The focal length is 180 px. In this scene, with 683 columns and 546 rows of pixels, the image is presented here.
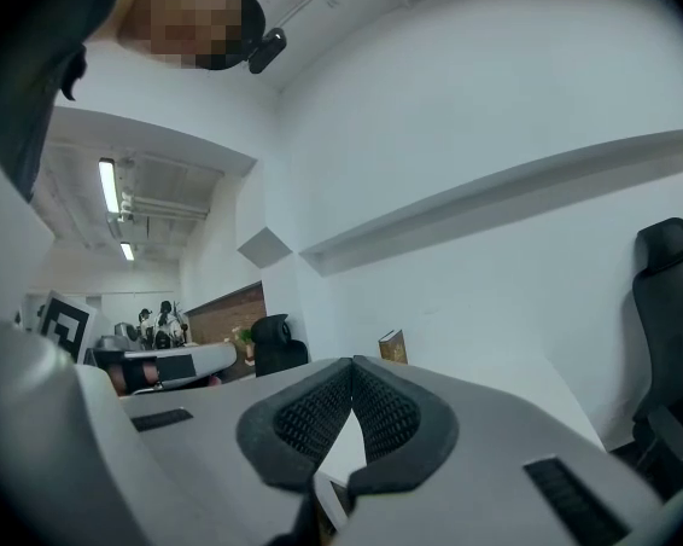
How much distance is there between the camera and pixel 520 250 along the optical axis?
1.613 feet

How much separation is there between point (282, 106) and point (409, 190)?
4.740ft

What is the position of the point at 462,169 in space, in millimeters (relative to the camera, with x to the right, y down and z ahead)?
(408, -352, 488)

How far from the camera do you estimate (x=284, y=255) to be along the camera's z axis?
3.388 ft

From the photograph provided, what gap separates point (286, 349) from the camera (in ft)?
2.86

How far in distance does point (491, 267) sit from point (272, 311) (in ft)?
3.90

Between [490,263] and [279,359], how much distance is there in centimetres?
106.8

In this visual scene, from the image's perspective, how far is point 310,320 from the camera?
3.146 ft

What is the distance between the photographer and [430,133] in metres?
0.54

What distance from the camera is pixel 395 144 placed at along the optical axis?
63.3cm

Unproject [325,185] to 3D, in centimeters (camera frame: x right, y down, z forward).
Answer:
(-8.7, -44.3, 86.8)

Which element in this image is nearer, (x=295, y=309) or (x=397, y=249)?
(x=397, y=249)

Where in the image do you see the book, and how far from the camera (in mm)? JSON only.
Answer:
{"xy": [393, 346], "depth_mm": 717}

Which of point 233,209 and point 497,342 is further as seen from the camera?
point 233,209

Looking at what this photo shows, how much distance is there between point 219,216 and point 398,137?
2.35m

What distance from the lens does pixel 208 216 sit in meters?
2.45

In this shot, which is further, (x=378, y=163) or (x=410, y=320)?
(x=410, y=320)

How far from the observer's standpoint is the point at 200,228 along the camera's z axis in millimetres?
2735
